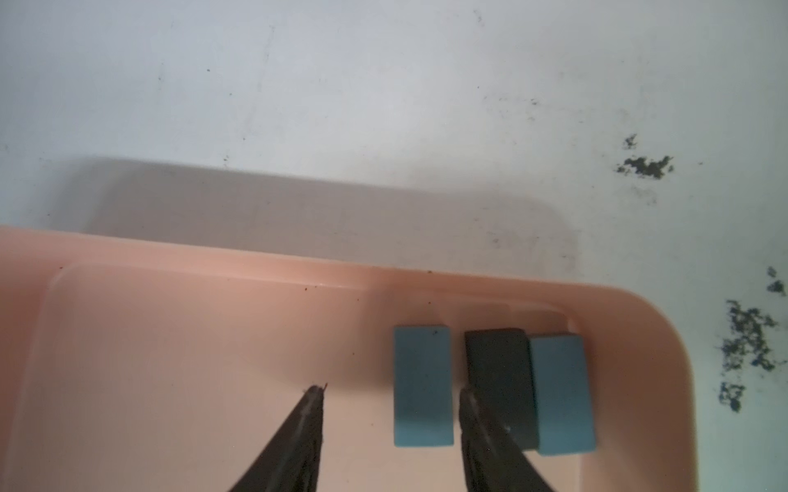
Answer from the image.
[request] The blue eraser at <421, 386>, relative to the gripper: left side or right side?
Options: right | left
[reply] right
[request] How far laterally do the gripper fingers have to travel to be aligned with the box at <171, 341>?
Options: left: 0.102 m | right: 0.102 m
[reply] left: 0.102 m
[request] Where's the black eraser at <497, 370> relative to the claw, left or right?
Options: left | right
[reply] right
